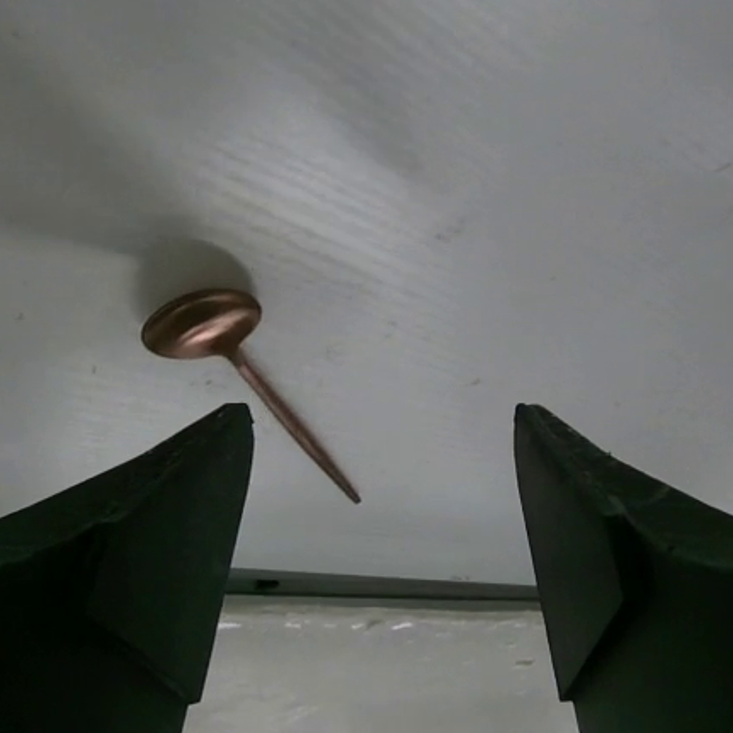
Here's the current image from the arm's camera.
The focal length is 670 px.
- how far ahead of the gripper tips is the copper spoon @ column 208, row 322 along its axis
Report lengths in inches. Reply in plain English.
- Close to 1.0 inches.
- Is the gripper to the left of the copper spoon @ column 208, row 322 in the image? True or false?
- False
